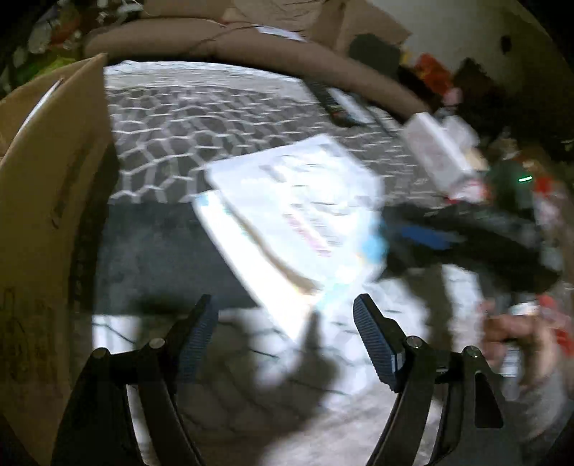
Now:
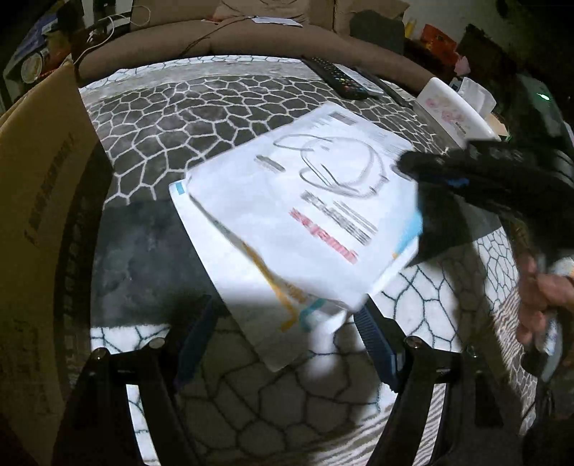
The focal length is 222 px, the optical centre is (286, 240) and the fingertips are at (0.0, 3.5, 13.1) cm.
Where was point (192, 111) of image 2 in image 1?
[197, 120]
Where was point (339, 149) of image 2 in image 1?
[322, 175]
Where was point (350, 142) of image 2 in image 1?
[332, 171]
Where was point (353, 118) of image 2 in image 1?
[338, 151]
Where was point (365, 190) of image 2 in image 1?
[338, 210]
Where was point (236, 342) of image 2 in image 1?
[232, 331]
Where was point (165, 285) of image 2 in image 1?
[171, 280]
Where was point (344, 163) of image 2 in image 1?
[325, 187]
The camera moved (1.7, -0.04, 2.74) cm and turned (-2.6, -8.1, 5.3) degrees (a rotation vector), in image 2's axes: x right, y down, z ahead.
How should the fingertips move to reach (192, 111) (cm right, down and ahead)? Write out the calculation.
In image 1: (197, 120)
Lens distortion: large, but it has little effect on this depth
Corrected for the turn = (197, 120) rotated by (2.6, 8.1, -5.3) degrees = (219, 120)
Parallax in x = 219 - 192 = 27 px
Pixels from centre = 219 - 286 = -67 px
Depth = (focal length * move right - pixels from centre * move ahead) / parallax = (222 * 1.7 - (-67) * 2.74) / 27 = (377.4 - (-183.58)) / 27 = 560.98 / 27 = 20.8 cm
Right of the camera: about -10.8 cm
Down from the camera: about -14.9 cm
From the fingertips = (right, down, depth) - fingertips = (-10.8, -14.9, 20.8) - (0.0, 3.5, 13.1) = (-10.8, -18.4, 7.7) cm
If I closed now, would that point be between the fingertips? no
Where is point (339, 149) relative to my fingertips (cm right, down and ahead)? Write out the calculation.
In image 1: (322, 175)
Lens distortion: too large to triangulate
Depth by eye: about 18.3 cm
Right of the camera: about 4.7 cm
Down from the camera: about -8.2 cm
From the fingertips = (right, down, depth) - fingertips = (4.7, -8.2, 18.3) - (0.0, 3.5, 13.1) = (4.7, -11.7, 5.2) cm
If I closed now, would that point be between the fingertips? no
